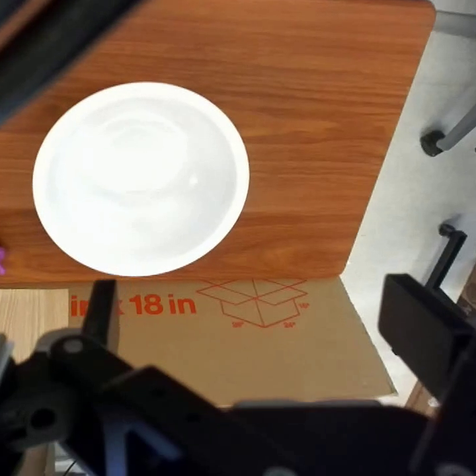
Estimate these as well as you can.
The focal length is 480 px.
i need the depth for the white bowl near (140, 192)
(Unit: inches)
Maybe 21.4 in.
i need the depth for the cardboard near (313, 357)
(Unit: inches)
Maybe 22.5 in.
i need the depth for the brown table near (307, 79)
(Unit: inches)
Maybe 19.6 in.
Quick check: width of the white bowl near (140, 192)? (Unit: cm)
Probably around 20.6 cm.
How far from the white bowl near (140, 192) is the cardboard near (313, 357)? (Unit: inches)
It comes to 11.0 in.
